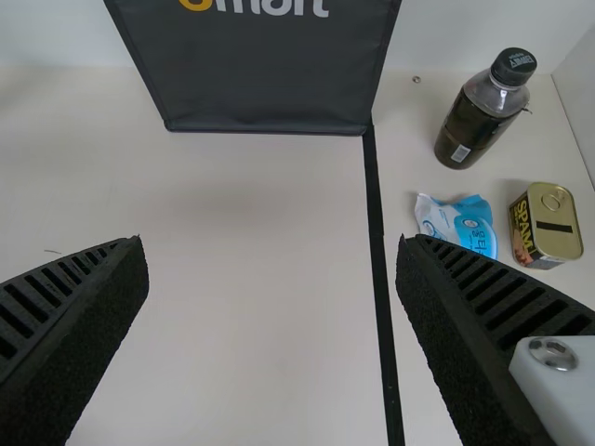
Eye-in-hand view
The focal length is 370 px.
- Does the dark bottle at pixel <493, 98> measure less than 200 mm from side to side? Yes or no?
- yes
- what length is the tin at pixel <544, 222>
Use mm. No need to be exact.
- 105 mm
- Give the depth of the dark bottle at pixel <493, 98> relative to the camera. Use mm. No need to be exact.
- 401 mm
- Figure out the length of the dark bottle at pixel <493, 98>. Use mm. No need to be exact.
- 167 mm
